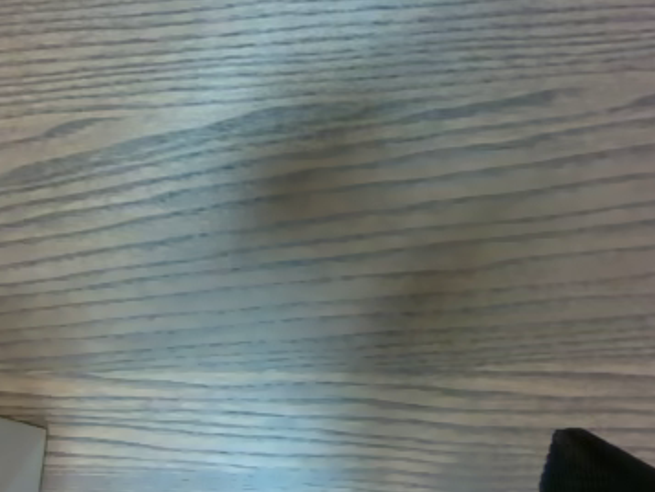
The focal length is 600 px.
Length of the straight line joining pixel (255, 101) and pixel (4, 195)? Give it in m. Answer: That's roughly 0.121 m.
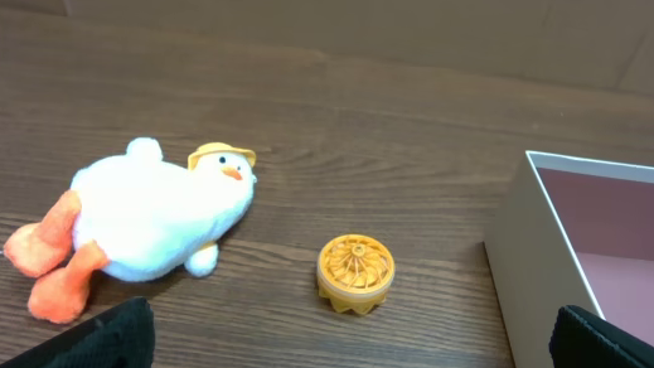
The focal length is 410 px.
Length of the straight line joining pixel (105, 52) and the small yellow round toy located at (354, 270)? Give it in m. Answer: That's roughly 0.457 m.
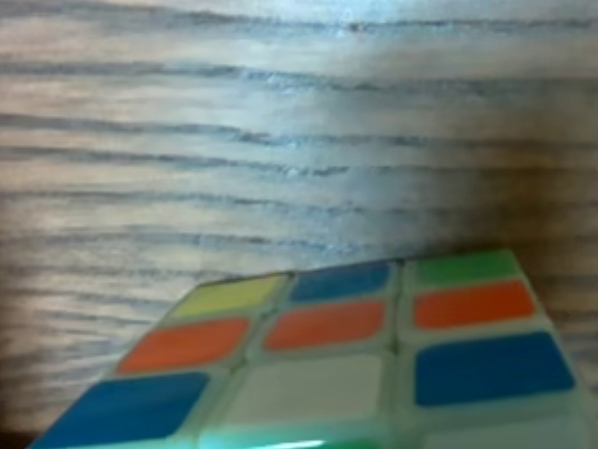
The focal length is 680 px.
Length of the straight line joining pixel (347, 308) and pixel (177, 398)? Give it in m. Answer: That's roughly 0.027 m.
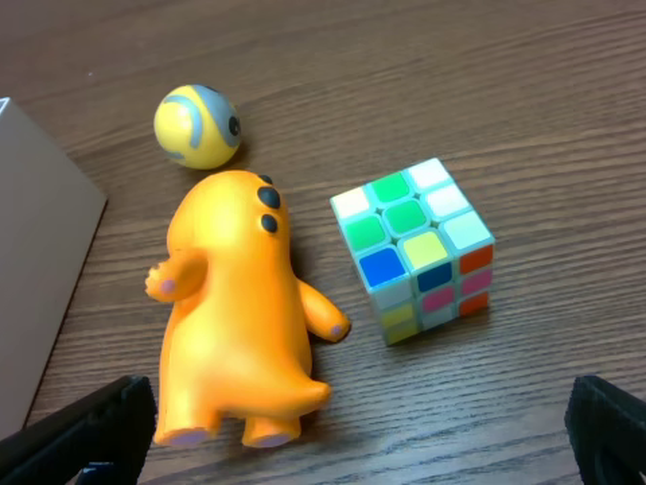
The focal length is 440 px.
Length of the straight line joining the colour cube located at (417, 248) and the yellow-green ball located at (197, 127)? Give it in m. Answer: That's roughly 0.182 m.
